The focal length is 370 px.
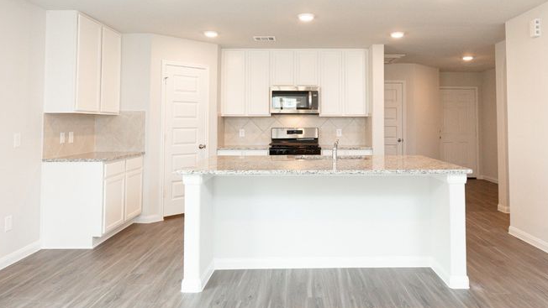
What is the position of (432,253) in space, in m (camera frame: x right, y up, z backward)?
(1.40, -0.88, -3.17)

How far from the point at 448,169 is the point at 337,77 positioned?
10.8 feet

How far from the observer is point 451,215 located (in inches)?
108

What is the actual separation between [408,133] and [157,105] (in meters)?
4.61

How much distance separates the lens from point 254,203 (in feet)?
10.8

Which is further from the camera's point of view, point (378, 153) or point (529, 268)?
point (378, 153)

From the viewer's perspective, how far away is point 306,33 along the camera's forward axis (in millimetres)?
4852

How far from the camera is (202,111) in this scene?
5493mm

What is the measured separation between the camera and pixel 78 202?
4.08m

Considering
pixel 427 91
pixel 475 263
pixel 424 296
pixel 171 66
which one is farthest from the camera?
pixel 427 91

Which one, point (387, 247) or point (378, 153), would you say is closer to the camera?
point (387, 247)

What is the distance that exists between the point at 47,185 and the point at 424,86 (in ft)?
21.0

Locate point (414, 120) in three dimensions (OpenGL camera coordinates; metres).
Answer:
(2.75, 0.66, -7.04)

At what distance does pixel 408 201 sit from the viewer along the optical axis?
319cm

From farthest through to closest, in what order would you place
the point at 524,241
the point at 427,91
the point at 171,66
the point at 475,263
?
1. the point at 427,91
2. the point at 171,66
3. the point at 524,241
4. the point at 475,263

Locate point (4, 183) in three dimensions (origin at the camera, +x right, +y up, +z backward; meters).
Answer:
(-2.42, -0.27, -3.62)

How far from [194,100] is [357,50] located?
257 cm

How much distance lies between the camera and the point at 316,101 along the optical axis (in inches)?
223

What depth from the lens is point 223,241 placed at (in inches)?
131

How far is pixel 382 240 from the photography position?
323cm

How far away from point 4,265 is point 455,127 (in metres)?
8.13

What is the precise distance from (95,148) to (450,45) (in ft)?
17.3

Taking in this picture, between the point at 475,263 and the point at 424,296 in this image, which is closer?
the point at 424,296
